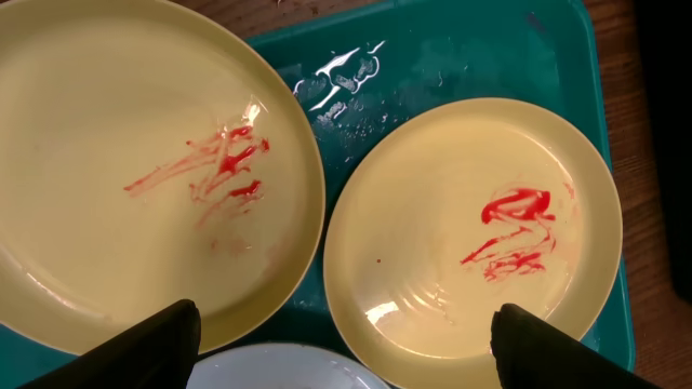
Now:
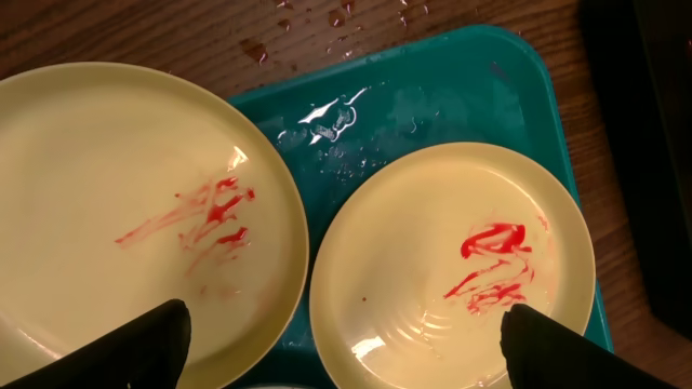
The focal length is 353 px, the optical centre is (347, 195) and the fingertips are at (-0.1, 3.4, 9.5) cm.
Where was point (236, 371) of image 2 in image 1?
[247, 326]
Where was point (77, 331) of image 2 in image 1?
[87, 280]
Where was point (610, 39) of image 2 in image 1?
out of view
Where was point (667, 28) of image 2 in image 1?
out of view
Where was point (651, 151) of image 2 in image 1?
out of view
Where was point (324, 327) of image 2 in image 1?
[337, 289]
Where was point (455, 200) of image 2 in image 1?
[479, 161]
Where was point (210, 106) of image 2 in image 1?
[225, 46]
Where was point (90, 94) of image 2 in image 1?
[95, 27]
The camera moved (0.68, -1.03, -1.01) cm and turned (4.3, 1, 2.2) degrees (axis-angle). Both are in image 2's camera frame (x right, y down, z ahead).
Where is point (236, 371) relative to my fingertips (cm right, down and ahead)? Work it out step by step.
In image 1: (247, 326)
Lens distortion: small
Without the rotation = (247, 326) rotated by (-4.3, -1, -2.2) degrees = (243, 362)
Shift in y = 362 - 371 = -9 px, too small to triangulate
Depth by eye: about 20.3 cm
Right of the camera = (x - centre x) * depth / focal length = (236 - 347) * 20.3 / 353 = -6.4 cm
Down from the camera = (y - centre y) * depth / focal length = (371 - 195) * 20.3 / 353 = 10.1 cm
From the fingertips = (right, down, depth) - fingertips = (-6.4, 10.1, 20.3) - (-0.1, 3.4, 9.5) = (-6.3, 6.7, 10.8) cm
Between the fingers? no
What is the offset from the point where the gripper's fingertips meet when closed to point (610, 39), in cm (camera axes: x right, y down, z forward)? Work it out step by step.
In image 1: out of view, so can't triangulate
Depth by eye: about 21.8 cm
Right of the camera: about 16.5 cm
Down from the camera: about -9.8 cm
From the fingertips = (right, down, depth) - fingertips = (16.5, -9.8, 21.8) - (-0.1, 3.4, 9.5) = (16.6, -13.2, 12.3) cm
Between the fingers? no
